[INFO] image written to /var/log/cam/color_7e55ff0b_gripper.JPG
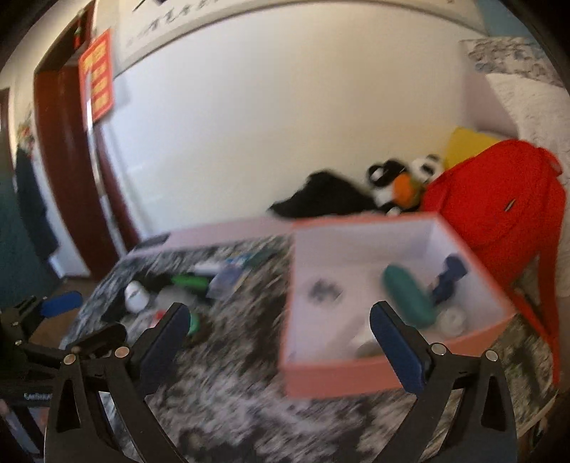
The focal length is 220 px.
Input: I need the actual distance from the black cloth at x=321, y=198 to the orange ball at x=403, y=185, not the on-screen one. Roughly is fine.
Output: 30 centimetres
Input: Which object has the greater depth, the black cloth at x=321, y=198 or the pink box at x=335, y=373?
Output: the black cloth
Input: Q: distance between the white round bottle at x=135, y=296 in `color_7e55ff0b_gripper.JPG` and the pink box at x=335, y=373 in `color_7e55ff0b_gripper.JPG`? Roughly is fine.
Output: 49 centimetres
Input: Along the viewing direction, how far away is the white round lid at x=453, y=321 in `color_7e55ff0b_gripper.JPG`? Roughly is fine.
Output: 29 centimetres
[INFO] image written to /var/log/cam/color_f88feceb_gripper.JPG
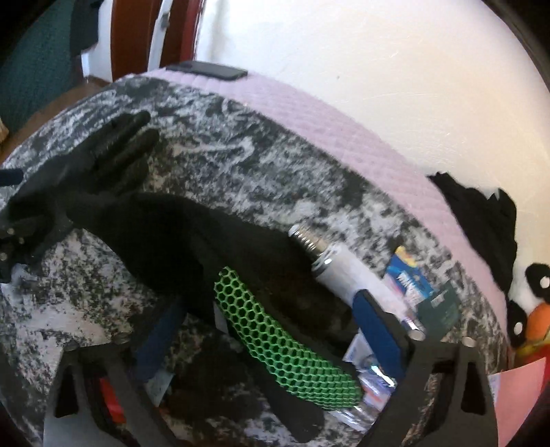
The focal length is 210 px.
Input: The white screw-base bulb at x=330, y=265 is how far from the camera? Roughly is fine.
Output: 13 centimetres
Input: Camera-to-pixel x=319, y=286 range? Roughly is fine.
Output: 13 centimetres
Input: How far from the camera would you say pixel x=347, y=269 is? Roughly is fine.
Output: 12 centimetres
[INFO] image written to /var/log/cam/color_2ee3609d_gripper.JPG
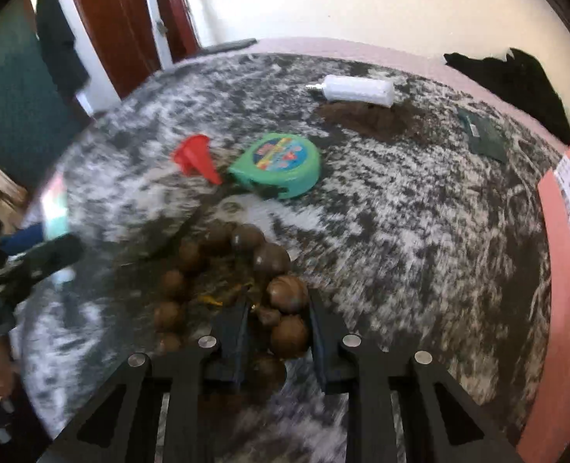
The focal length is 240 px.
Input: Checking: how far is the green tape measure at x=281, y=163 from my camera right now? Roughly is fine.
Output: 16 centimetres
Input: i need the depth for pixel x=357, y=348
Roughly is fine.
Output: 7 centimetres
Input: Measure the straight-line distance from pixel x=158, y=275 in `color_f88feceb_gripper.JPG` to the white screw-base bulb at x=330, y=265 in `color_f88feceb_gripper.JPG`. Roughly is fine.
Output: 10 centimetres
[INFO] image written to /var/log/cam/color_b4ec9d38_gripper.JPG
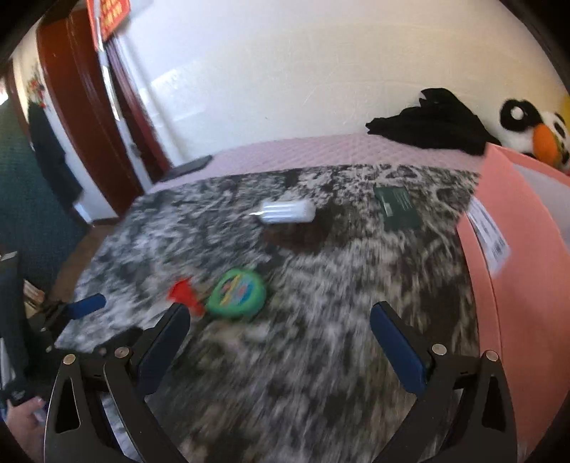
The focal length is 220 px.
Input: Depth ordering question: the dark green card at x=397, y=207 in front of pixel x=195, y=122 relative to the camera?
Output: yes
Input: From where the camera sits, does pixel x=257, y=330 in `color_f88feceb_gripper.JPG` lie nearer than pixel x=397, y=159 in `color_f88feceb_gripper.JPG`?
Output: yes
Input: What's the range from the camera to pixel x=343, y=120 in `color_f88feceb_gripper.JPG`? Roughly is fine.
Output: 32 centimetres
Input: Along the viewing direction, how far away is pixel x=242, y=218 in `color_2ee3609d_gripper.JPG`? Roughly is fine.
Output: 16 centimetres
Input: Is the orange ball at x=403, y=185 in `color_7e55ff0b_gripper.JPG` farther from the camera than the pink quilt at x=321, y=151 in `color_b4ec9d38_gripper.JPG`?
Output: yes
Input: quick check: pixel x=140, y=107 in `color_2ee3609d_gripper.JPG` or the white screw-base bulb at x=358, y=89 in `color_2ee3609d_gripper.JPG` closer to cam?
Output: the white screw-base bulb at x=358, y=89 in `color_2ee3609d_gripper.JPG`
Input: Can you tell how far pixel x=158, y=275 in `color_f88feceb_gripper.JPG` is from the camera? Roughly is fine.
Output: 11 centimetres
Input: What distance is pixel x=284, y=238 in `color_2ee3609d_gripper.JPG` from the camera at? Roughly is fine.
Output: 15 centimetres
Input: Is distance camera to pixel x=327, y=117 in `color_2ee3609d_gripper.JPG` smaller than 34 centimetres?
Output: yes
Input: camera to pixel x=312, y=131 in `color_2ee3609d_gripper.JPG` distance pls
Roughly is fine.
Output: 20 centimetres
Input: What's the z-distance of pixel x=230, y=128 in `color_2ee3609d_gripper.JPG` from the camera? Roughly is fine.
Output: 22 centimetres
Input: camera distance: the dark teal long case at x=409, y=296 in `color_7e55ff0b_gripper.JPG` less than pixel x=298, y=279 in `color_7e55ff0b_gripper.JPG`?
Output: yes
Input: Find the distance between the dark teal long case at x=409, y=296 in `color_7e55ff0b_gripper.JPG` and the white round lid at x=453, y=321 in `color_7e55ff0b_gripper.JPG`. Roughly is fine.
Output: 11 centimetres
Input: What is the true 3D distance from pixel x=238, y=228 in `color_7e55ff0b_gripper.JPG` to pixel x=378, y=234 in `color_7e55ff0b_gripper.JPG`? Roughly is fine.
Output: 49 centimetres
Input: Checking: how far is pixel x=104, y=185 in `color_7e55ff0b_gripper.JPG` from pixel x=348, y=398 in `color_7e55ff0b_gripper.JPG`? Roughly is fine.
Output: 132 centimetres
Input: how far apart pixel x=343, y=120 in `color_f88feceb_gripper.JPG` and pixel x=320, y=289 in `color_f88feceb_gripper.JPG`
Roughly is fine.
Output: 32 centimetres
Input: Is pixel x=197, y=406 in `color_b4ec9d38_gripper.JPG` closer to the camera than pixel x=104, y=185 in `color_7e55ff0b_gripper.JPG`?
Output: yes
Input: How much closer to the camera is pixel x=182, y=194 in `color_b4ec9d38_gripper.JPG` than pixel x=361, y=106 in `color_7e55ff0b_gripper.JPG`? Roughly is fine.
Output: 19 centimetres
